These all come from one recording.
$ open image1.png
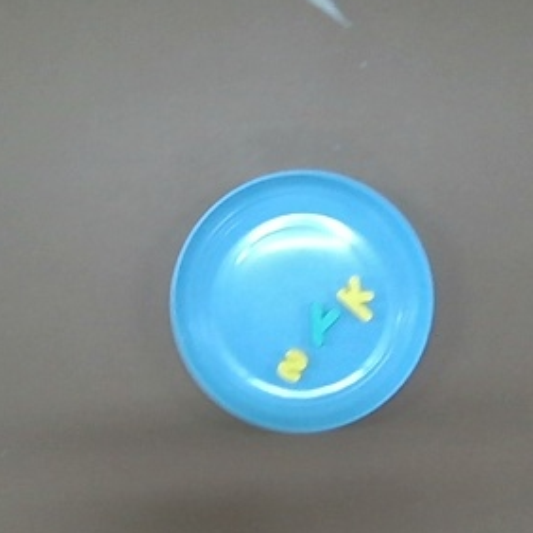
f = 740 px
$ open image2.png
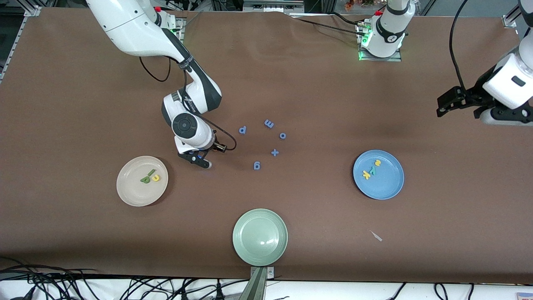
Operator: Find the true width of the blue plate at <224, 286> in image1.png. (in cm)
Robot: 19.8 cm
